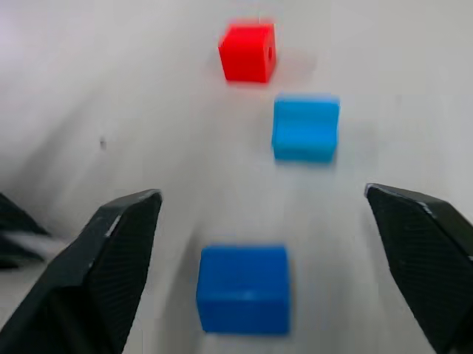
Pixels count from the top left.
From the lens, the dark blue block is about 9.4 centimetres away.
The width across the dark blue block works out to 3.1 centimetres.
